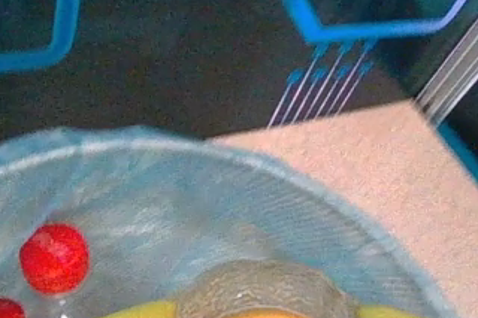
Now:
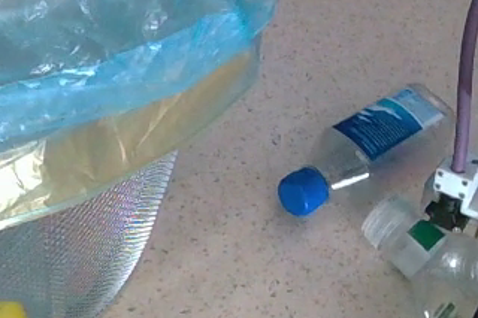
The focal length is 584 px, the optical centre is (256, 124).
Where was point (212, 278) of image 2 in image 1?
out of view
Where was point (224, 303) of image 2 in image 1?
out of view
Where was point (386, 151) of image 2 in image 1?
out of view
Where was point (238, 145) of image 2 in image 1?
out of view
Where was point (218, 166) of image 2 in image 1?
out of view
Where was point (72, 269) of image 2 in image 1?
out of view
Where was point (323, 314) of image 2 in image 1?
out of view
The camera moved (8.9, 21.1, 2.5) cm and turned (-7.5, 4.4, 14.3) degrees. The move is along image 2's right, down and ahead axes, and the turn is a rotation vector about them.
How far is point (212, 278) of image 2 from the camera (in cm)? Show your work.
In image 1: out of view, so can't triangulate
Depth ≈ 38.5 cm
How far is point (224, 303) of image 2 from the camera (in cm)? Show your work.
In image 1: out of view, so can't triangulate
Depth ≈ 37.6 cm
